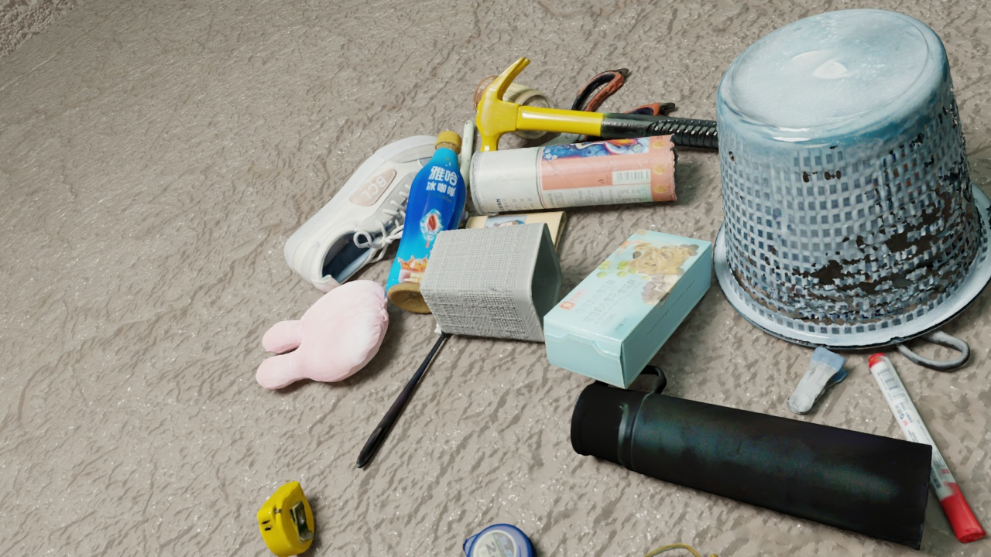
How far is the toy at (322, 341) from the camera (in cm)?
76.3
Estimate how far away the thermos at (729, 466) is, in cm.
52.6
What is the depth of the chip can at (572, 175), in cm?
76.1
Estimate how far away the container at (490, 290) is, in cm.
69.4
